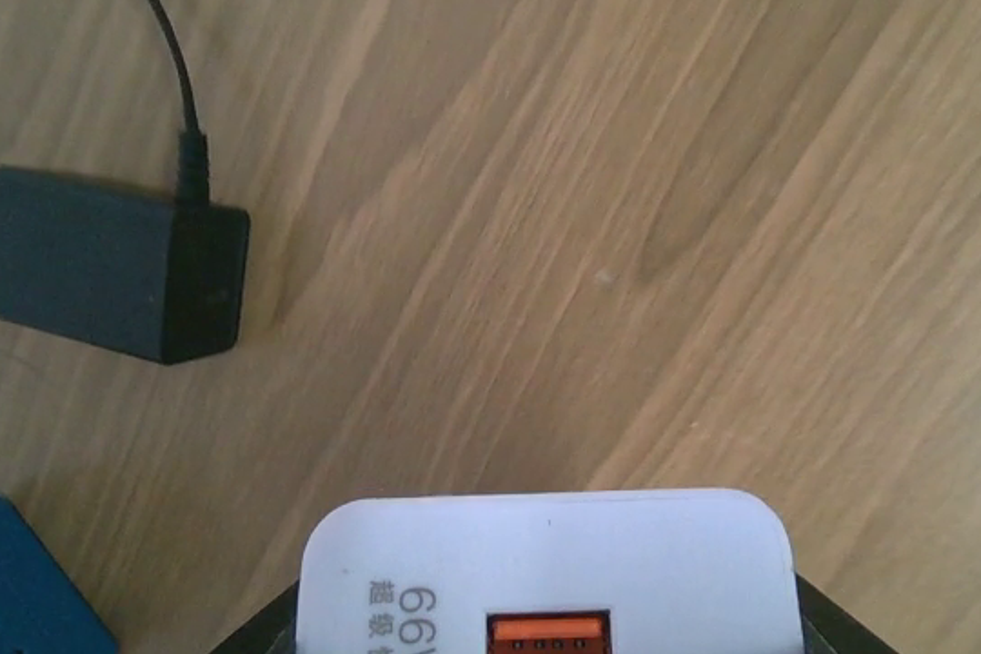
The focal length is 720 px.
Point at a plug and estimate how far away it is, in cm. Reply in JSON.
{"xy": [111, 267], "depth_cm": 14.9}
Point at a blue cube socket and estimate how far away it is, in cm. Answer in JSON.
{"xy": [39, 644], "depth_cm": 18.0}
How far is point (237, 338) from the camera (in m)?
0.174
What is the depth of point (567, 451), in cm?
15.9
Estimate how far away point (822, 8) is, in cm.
13.5
